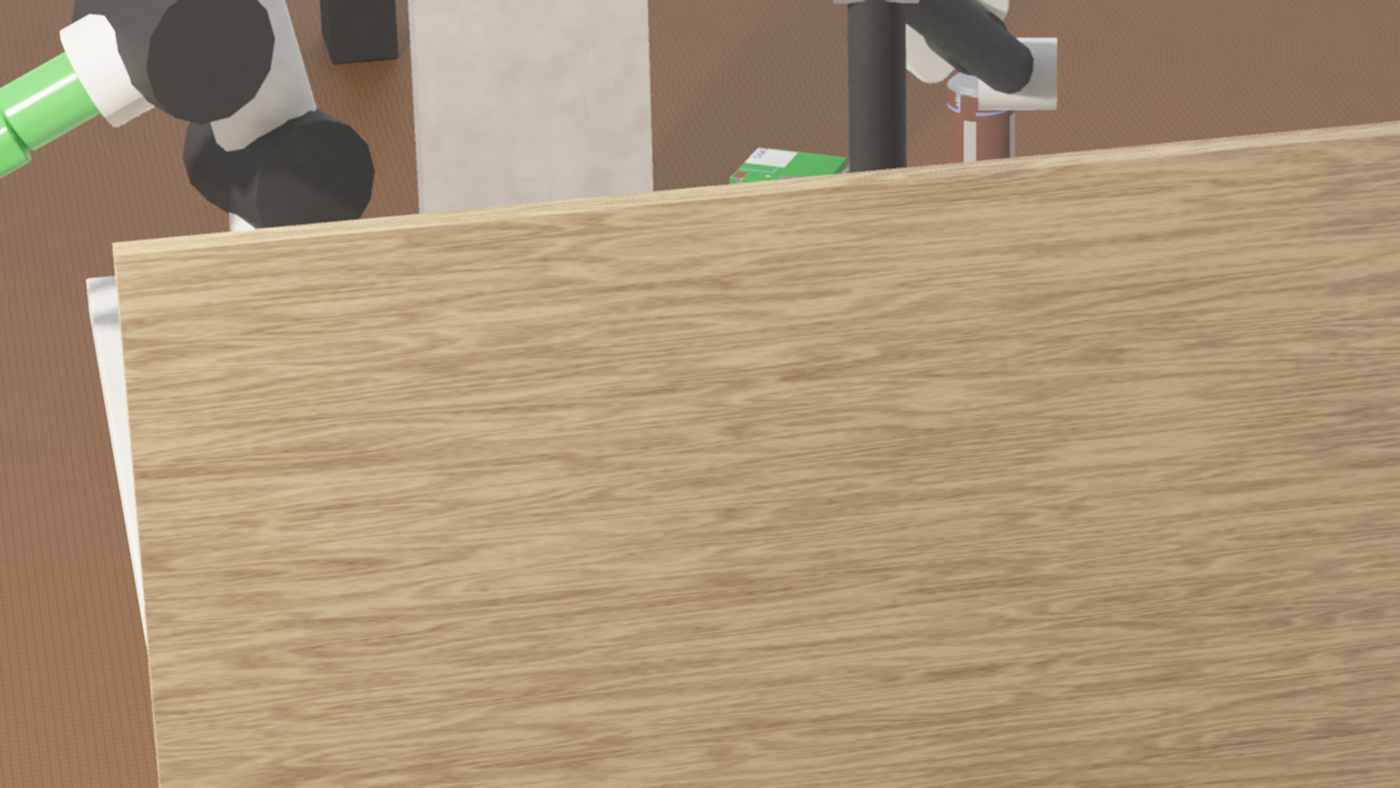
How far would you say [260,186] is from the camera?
332.2 cm

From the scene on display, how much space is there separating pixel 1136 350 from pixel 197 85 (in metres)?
0.78

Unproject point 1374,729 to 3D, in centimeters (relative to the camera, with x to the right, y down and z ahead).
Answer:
(44.0, 21.9, 287.5)

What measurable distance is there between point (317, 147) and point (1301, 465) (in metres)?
0.90

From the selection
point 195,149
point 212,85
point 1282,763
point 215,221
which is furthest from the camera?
point 215,221

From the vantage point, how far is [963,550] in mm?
2761

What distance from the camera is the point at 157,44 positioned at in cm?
311.8

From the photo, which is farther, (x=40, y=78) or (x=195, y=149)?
(x=195, y=149)

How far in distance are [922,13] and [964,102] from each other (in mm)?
487

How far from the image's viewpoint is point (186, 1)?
3120 millimetres

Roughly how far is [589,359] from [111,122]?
0.66 metres

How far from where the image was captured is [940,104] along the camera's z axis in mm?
6350

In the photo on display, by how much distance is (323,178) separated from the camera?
3.35m

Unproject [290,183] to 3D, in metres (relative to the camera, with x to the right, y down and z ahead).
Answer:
(-0.310, -0.159, 3.337)

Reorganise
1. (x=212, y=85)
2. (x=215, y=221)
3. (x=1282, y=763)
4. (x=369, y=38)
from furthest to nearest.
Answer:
(x=369, y=38), (x=215, y=221), (x=212, y=85), (x=1282, y=763)

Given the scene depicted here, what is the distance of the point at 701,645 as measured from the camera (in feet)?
9.03

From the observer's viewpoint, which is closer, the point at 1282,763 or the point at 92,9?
the point at 1282,763

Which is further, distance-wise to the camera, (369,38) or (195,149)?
(369,38)

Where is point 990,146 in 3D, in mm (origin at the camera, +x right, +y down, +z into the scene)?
(229, -195, 3479)

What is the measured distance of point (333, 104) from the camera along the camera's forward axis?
640.5 centimetres

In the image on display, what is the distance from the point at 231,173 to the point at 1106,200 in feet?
2.96

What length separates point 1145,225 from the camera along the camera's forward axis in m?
2.69

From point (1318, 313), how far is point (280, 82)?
0.93 m
